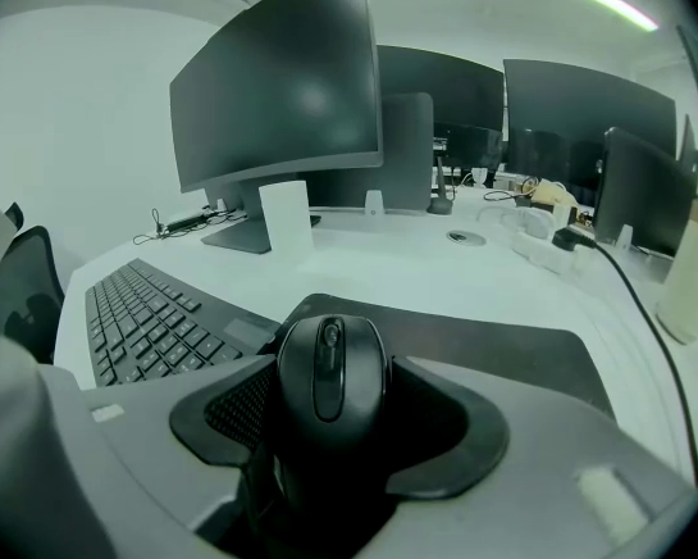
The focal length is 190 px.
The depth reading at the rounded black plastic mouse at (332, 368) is 98 millimetres.
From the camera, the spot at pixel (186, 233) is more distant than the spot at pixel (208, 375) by 366 millimetres.
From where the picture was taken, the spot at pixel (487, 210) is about 439 millimetres away.
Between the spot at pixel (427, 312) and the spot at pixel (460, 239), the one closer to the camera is the spot at pixel (427, 312).
